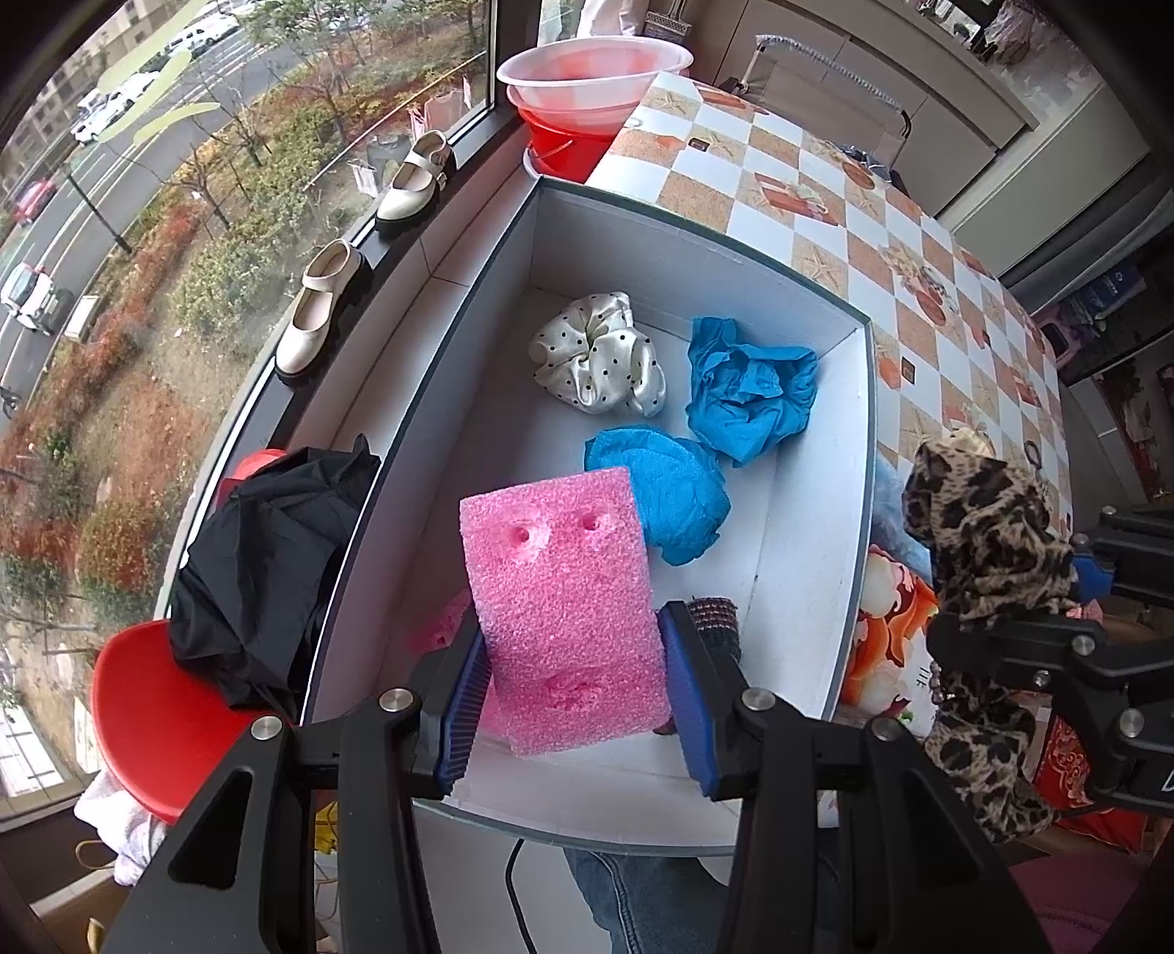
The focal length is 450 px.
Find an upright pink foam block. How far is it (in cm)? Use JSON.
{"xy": [566, 617], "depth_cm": 10.5}
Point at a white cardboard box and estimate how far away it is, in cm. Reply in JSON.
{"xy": [855, 528], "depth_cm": 18.3}
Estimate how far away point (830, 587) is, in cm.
18.7
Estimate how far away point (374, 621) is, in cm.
19.0
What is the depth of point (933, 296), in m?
0.364
